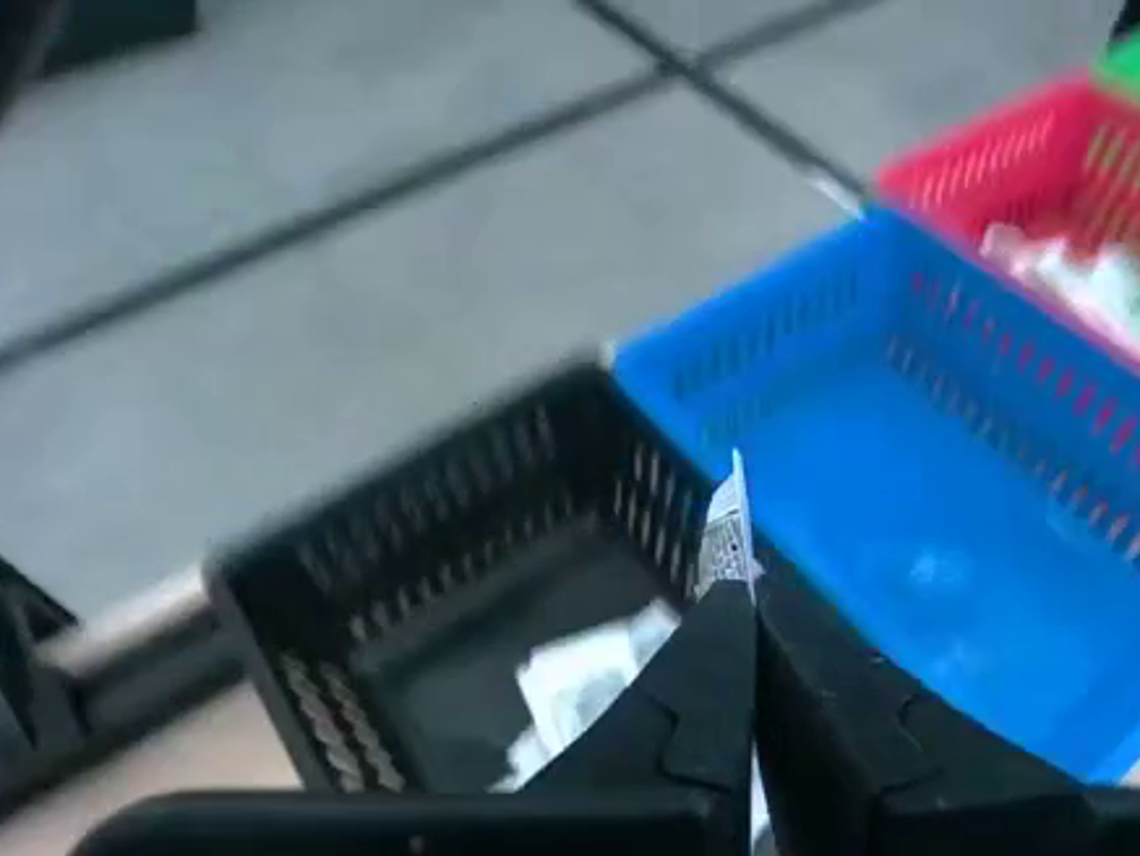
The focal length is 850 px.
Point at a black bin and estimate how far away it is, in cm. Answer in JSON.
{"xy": [457, 580], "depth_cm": 25.1}
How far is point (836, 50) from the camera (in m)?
2.100
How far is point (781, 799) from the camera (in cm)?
8.7
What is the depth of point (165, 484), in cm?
136.4
